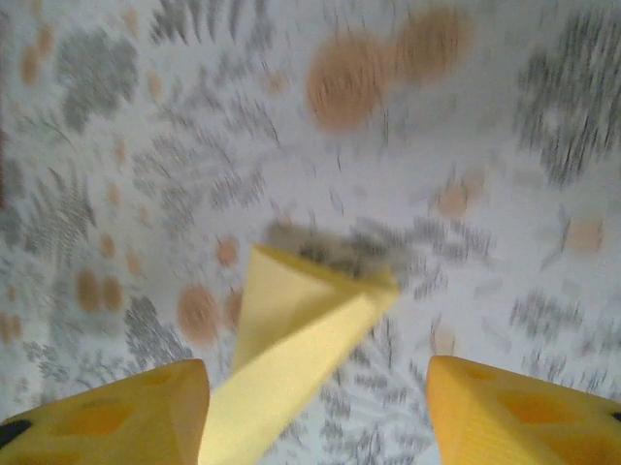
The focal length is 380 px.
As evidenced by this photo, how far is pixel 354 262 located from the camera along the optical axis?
0.187m

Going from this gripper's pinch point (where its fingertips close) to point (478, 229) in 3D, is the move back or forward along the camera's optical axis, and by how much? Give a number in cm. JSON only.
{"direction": "forward", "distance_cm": 6.1}

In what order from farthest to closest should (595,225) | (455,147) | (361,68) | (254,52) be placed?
(254,52), (361,68), (455,147), (595,225)

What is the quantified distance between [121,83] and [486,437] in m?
0.321

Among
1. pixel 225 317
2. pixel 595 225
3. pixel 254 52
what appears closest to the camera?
pixel 595 225

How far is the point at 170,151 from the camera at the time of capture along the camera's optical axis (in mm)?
260

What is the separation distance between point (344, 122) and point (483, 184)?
7.2cm

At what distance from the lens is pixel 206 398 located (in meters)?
0.092

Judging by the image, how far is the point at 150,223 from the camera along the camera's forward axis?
277 millimetres

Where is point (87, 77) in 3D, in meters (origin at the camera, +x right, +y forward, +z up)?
(-0.189, 0.315, 0.130)

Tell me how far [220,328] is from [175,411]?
174 millimetres

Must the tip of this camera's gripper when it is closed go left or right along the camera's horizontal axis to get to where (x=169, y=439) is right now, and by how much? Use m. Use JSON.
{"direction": "left", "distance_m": 0.028}

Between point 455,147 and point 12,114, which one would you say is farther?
point 12,114

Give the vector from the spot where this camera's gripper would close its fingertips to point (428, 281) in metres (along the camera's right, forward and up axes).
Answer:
(0.050, 0.074, 0.014)

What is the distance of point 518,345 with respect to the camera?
0.148 meters

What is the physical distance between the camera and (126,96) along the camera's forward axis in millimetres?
285

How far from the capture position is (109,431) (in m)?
0.062

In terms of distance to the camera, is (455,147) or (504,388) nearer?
(504,388)

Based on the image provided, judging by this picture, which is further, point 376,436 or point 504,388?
point 376,436

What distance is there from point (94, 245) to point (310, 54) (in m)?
0.249

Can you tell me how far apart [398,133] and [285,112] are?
0.066m

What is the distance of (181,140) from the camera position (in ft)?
0.829

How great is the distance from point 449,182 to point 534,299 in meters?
0.057

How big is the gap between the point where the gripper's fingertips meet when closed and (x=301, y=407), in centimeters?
11.5

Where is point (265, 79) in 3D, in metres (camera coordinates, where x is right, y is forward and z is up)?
(-0.027, 0.211, 0.085)

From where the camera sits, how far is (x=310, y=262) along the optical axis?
0.199m

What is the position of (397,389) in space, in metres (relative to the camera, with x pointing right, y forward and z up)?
(0.040, 0.178, -0.074)
